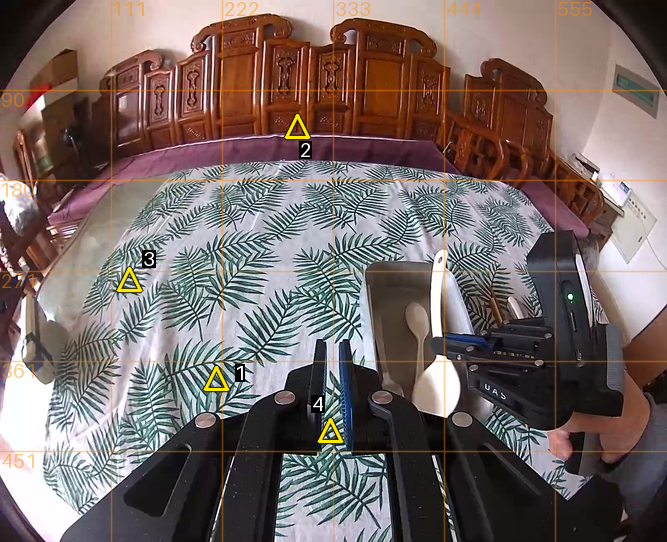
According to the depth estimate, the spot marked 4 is 23.3 centimeters from the camera.
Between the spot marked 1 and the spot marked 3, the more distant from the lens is the spot marked 3.
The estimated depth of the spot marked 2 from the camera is 106.4 centimeters.
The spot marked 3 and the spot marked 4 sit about 39.1 centimeters from each other.
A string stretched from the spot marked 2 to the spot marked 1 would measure 118.3 centimeters.
